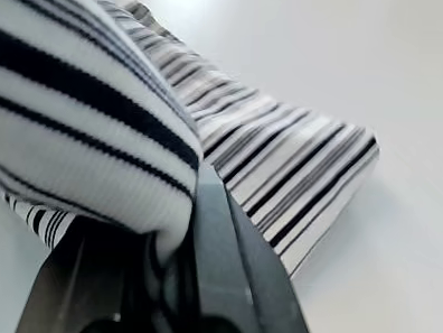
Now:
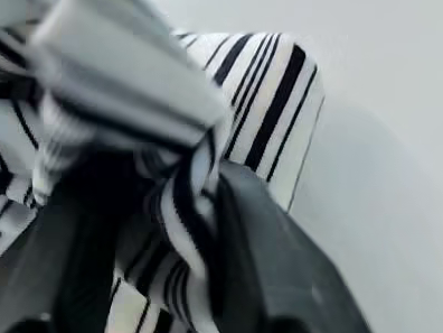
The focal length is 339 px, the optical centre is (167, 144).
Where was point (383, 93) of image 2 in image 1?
[404, 128]
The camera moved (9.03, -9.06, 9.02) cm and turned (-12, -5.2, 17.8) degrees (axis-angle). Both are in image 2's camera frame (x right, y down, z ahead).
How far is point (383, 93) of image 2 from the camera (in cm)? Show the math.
Same point in image 1: (404, 128)
Lens distortion: small
Without the rotation = (404, 128) rotated by (12, 5.2, -17.8) degrees = (438, -36)
Shift in y = -36 − 93 = -129 px
Pixels from centre = -36 − 144 = -180 px
Depth = (focal length × move down − pixels from centre × move ahead) / shift = (339 × (-9.06) − (-180) × 9.02) / (-129) = (-3071.34 − (-1623.6)) / (-129) = -1447.74 / (-129) = 11.2 cm
